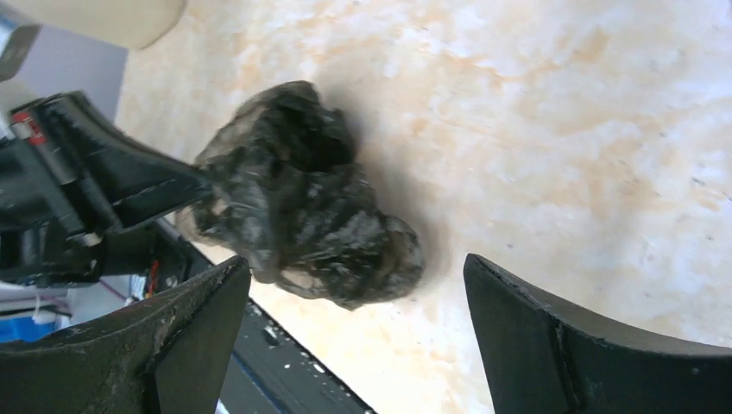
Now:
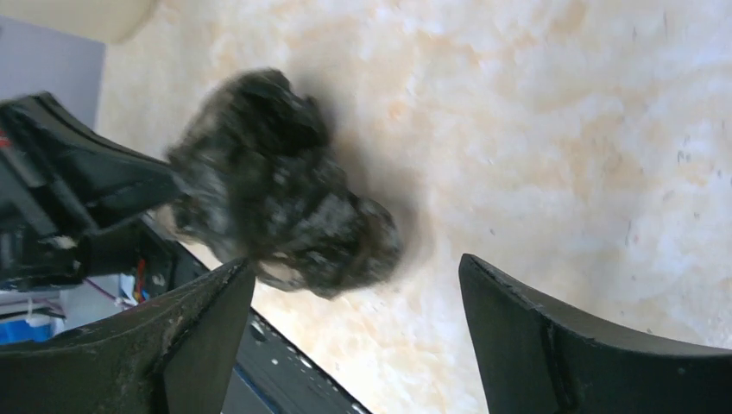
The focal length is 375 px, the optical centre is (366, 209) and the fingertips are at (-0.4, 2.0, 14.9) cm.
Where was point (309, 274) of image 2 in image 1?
[331, 284]
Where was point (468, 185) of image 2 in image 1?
[488, 201]
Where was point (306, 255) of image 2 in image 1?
[329, 265]
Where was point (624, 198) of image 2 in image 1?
[640, 219]
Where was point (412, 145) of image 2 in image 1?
[434, 161]
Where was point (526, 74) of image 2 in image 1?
[547, 99]
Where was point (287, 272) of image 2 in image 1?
[309, 281]
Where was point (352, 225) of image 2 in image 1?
[377, 240]
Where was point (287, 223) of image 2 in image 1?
[314, 235]
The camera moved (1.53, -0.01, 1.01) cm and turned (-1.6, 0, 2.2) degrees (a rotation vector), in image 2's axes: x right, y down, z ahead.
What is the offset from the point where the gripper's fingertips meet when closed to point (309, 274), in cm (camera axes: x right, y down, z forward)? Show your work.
In image 1: (331, 284)
Lens distortion: small
Without the rotation = (331, 284) rotated by (1.6, 0, -2.2) degrees = (334, 274)
Parallax in x = 334 - 309 = 25 px
Pixels from centre = 334 - 366 = -32 px
Depth = (focal length * move right - pixels from centre * move ahead) / parallax = (375 * 1.53 - (-32) * 1.01) / 25 = (573.75 - (-32.32)) / 25 = 606.07 / 25 = 24.2 cm
Right of the camera = (x - centre x) * depth / focal length = (309 - 366) * 24.2 / 375 = -3.7 cm
Down from the camera = (y - centre y) * depth / focal length = (274 - 209) * 24.2 / 375 = 4.2 cm
From the fingertips = (right, down, depth) - fingertips = (-3.7, 4.2, 24.2) - (-0.4, 2.0, 14.9) = (-3.3, 2.2, 9.3) cm
Between the fingers? no
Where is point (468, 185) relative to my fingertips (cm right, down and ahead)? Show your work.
In image 1: (488, 201)
Lens distortion: small
Without the rotation = (488, 201) rotated by (1.6, 0, -2.2) degrees = (488, 186)
Parallax in x = 488 - 468 = 20 px
Pixels from centre = 488 - 366 = 122 px
Depth = (focal length * move right - pixels from centre * move ahead) / parallax = (375 * 1.53 - 122 * 1.01) / 20 = (573.75 - 123.22) / 20 = 450.53 / 20 = 22.5 cm
Right of the camera = (x - centre x) * depth / focal length = (468 - 366) * 22.5 / 375 = 6.1 cm
Down from the camera = (y - centre y) * depth / focal length = (185 - 209) * 22.5 / 375 = -1.4 cm
From the fingertips = (right, down, depth) - fingertips = (6.1, -1.4, 22.5) - (-0.4, 2.0, 14.9) = (6.5, -3.4, 7.6) cm
Between the fingers? no
